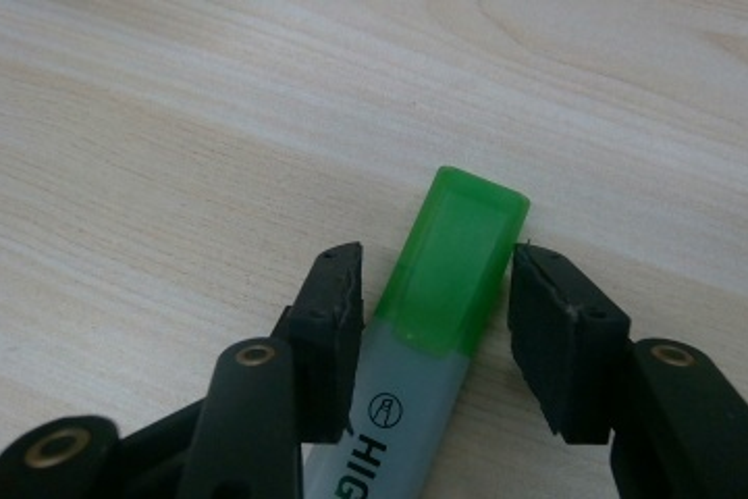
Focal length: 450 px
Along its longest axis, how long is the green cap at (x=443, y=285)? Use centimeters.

Roughly 4.3 cm

